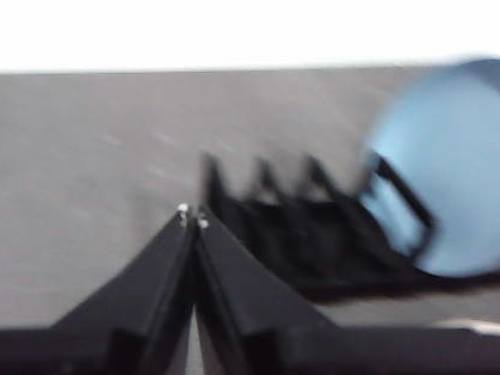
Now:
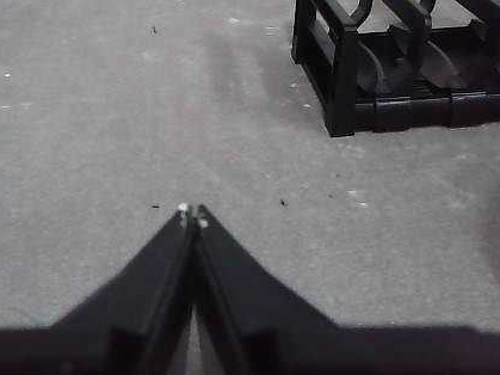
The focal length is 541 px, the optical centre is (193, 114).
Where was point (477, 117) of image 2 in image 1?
[340, 296]
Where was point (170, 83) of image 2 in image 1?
[98, 248]
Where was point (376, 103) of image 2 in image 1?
hidden
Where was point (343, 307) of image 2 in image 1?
out of view
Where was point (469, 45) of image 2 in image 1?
[342, 220]
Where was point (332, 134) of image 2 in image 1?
hidden
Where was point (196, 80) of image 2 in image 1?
[121, 245]
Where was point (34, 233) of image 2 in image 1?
out of view
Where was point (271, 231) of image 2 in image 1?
out of view
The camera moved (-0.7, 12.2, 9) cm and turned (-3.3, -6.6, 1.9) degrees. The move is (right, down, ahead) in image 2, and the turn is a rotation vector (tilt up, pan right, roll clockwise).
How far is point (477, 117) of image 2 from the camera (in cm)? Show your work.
Same point in image 1: (340, 296)
Lens distortion: small
With the camera's turn undone = (340, 296) rotated by (3.3, 6.6, -1.9) degrees = (412, 262)
Parallax in y = 262 - 117 = 145 px
Pixels from centre = 262 - 114 = 148 px
Depth = (focal length * move down - pixels from centre * move ahead) / parallax = (541 * 12.2 - 148 * 9) / 145 = (6600.2 - 1332) / 145 = 5268.2 / 145 = 36.3 cm
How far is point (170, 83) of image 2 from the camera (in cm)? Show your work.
Same point in image 1: (98, 248)
Lens distortion: small
With the camera's turn undone = (98, 248) rotated by (3.3, 6.6, -1.9) degrees = (166, 216)
Parallax in y = 216 - 83 = 133 px
Pixels from centre = 216 - 114 = 102 px
Depth = (focal length * move down - pixels from centre * move ahead) / parallax = (541 * 12.2 - 102 * 9) / 133 = (6600.2 - 918) / 133 = 5682.2 / 133 = 42.7 cm
